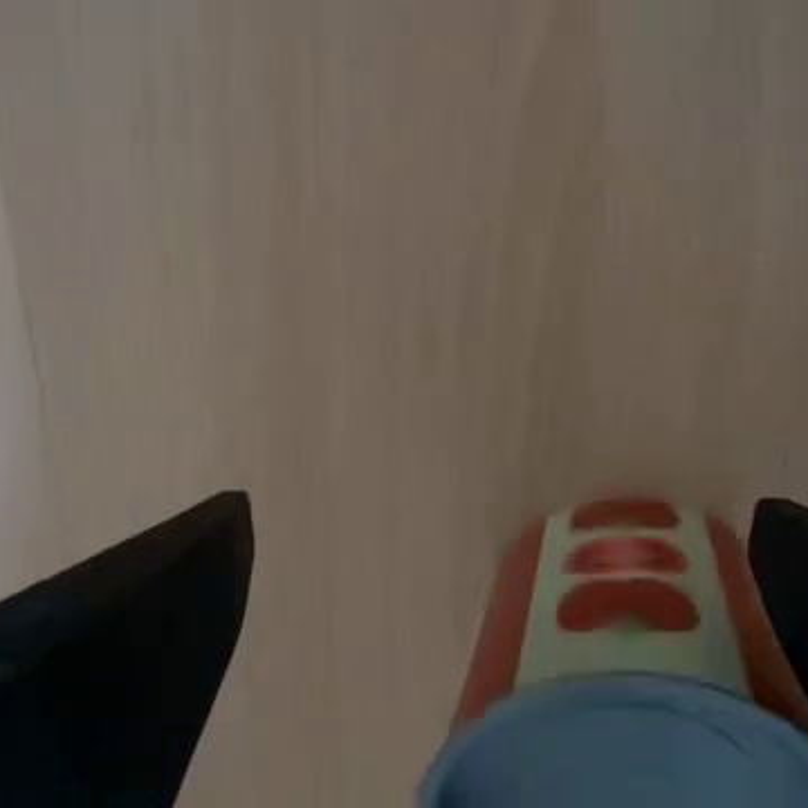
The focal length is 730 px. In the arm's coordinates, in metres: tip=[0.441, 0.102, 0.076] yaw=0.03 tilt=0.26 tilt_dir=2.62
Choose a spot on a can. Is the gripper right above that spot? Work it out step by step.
Can: pixel (629, 652)
Spot straight below the gripper: (546, 467)
Error right in the image ~ 0.017 m
Error up in the image ~ -0.010 m
Image right, in the arm's axes = (cos(yaw), sin(yaw)) = (cos(0.03), sin(0.03)) = (1.000, 0.030)
Image up, in the arm's axes = (-sin(yaw), cos(yaw)) = (-0.030, 1.000)
Move = error right * image right + error up * image up = 0.017 * (1.000, 0.030) + (-0.010) * (-0.030, 1.000) = (0.017, -0.009) m
Target = tip + move = (0.441, 0.102) + (0.017, -0.009) = (0.458, 0.093) m
Length of the move = sqrt(0.017**2 + (-0.009)**2) = 0.019 m
Lined up (within 0.02 m)? 0.019 < 0.02, so yes
